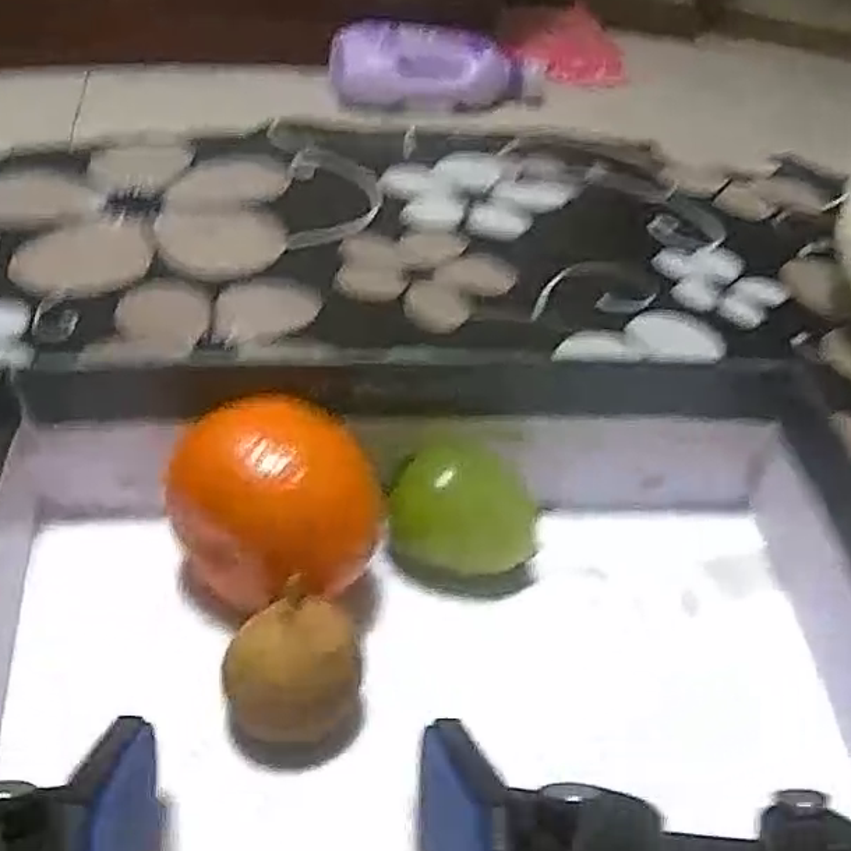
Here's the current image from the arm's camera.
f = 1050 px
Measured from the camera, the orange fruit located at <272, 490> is 18.6 centimetres away.
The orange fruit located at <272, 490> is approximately 3.8 centimetres in width.
